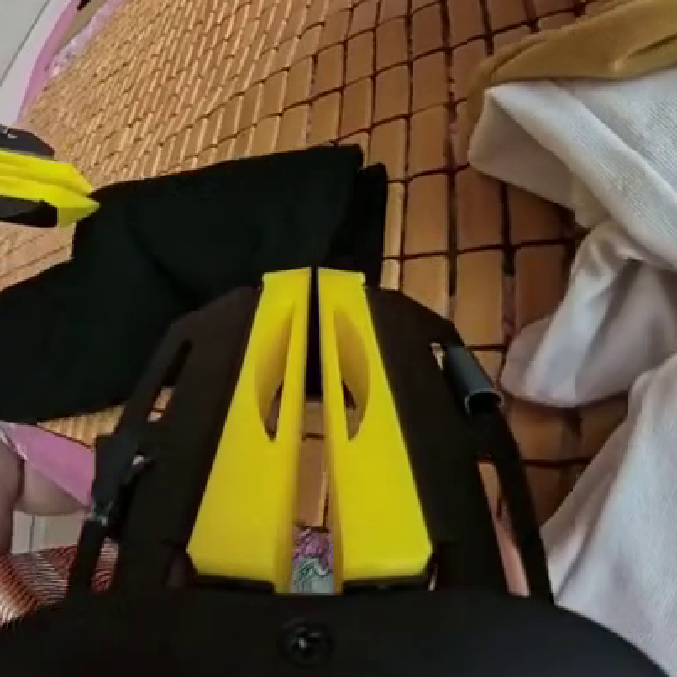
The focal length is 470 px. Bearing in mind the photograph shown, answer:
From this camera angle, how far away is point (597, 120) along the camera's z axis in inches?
4.79

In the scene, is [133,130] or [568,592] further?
[133,130]

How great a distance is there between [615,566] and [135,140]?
0.623 metres

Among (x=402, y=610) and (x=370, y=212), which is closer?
(x=402, y=610)

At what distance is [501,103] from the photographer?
0.148 m

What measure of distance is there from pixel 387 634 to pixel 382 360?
5.1 cm

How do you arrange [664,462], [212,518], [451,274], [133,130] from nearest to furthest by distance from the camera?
[212,518]
[664,462]
[451,274]
[133,130]

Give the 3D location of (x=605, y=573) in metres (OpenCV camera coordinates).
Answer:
(0.071, 0.063, 0.108)

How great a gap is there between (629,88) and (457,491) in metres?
0.124

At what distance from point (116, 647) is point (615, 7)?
0.174m

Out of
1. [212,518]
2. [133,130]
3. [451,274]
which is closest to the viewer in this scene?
[212,518]

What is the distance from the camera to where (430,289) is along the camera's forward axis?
225mm

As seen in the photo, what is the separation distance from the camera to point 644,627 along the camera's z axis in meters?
0.098

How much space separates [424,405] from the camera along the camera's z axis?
84 millimetres

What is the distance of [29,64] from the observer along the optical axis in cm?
135.6

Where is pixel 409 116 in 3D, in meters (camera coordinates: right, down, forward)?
(0.044, -0.131, 0.263)

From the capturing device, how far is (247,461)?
7.3 centimetres

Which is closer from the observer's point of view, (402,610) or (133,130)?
(402,610)

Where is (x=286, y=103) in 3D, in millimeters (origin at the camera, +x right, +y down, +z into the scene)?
(-39, -181, 335)

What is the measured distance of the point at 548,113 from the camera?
13.4 cm

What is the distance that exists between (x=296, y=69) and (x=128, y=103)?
39.3cm

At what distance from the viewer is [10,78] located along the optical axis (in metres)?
1.320

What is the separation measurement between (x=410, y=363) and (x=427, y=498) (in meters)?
0.028
